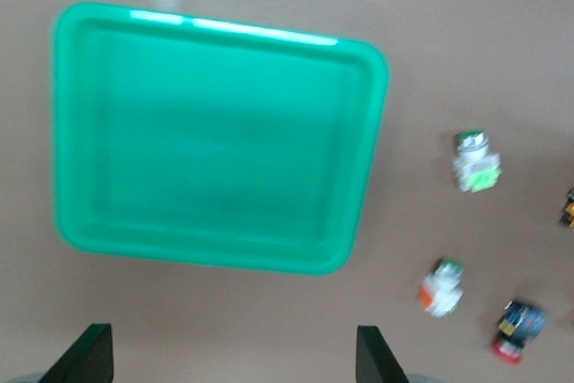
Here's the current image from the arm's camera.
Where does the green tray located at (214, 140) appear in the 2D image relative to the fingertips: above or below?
In the 2D image, the green tray located at (214, 140) is above the fingertips.
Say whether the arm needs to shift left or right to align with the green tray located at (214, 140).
Left, judging by the image.
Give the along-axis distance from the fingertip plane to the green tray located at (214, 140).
Something like 306 mm.
